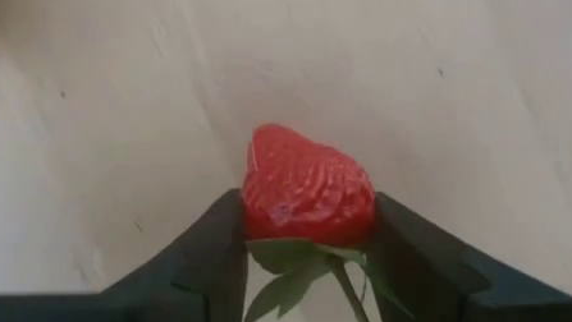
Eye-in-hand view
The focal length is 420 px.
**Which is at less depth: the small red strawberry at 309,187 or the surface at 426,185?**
small red strawberry at 309,187

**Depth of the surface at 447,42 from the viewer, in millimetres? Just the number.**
127

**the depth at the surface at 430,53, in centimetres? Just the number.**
12.7

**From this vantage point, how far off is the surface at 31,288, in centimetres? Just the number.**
13.1

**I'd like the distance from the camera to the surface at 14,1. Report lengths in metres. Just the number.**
0.120

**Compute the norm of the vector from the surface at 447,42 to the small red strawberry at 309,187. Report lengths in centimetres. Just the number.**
7.3

